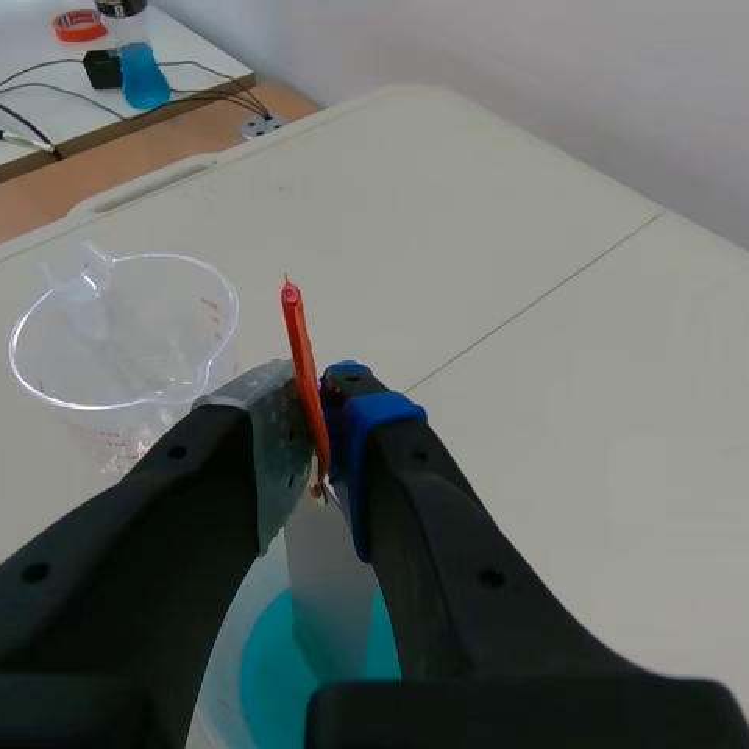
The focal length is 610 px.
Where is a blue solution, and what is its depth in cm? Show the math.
Location: (142, 81)
Opposite edges: (122, 83), (158, 69)
Span in pixels = √((158 − 122)² + (83 − 69)²) = 39 px
Actual span ≈ 5.9 cm
Distance = focal length × actual span ÷ span in pixels = 610 × 5.9 ÷ 39 = 92.3 cm
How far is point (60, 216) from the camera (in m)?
0.784
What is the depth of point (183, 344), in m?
0.306
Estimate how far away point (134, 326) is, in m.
0.305
